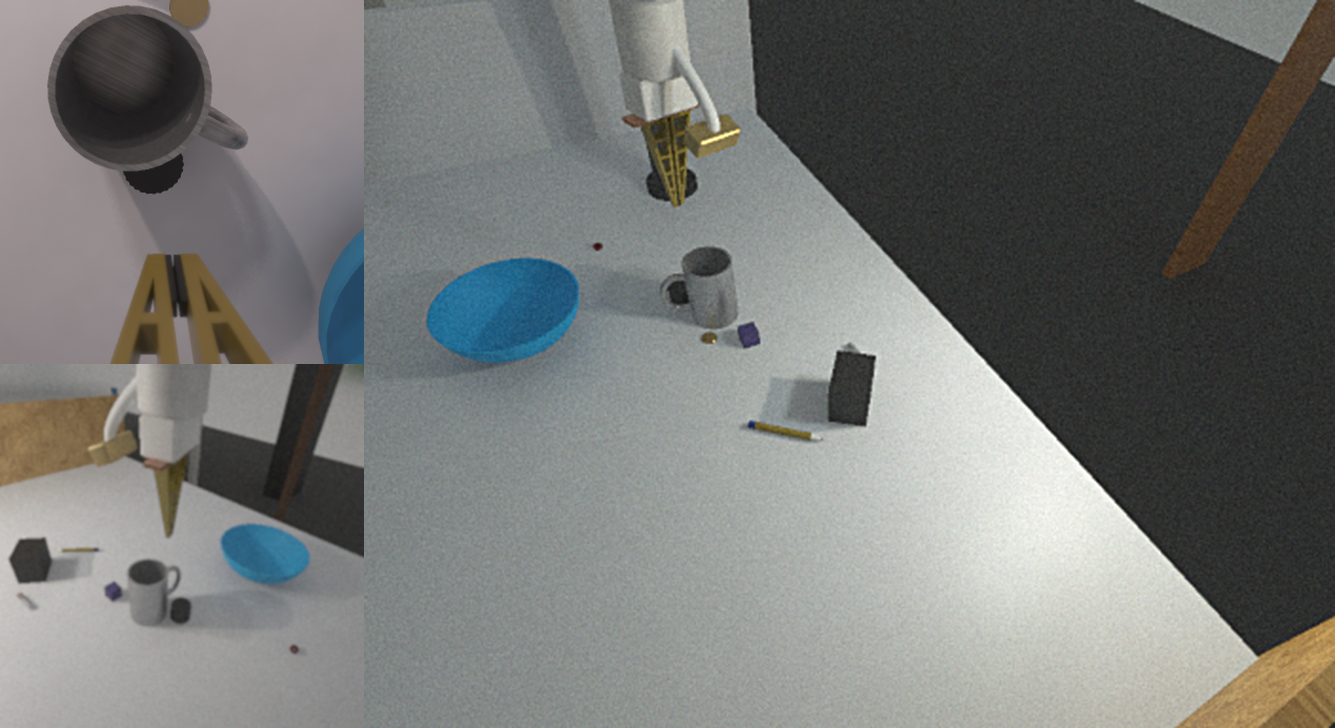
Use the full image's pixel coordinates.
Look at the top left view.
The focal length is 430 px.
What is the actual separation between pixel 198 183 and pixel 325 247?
11.4cm

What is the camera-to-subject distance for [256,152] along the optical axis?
0.300 meters

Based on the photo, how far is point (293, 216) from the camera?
32.3 centimetres

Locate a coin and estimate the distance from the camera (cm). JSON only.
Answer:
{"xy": [188, 8], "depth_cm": 25.6}

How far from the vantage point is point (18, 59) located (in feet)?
0.827

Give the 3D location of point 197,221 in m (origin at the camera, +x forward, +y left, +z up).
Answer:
(0.313, -0.011, -0.028)

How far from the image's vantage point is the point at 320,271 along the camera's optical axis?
13.59 inches

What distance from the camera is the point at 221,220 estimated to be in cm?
31.5

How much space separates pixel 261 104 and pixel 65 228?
0.158 m

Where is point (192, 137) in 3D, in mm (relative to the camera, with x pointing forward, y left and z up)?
(186, -4, 19)

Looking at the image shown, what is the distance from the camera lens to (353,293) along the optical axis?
0.352 metres

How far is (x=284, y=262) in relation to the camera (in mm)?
337

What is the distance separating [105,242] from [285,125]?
148mm

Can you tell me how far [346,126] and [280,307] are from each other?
0.150m

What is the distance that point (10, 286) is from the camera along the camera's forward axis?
1.015 feet

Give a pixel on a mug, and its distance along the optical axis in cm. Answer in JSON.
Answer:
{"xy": [135, 91], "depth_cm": 26.7}
